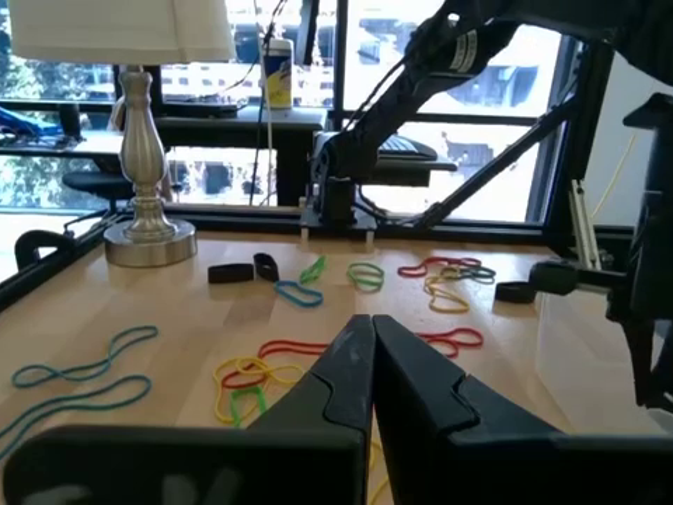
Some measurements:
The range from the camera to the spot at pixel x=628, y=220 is 32.6in.
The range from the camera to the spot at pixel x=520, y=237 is 30.2in.
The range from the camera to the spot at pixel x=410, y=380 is 2.9in.
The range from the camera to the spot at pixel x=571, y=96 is 27.4in.
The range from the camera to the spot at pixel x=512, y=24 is 17.8in.
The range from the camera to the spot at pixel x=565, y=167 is 28.5in.
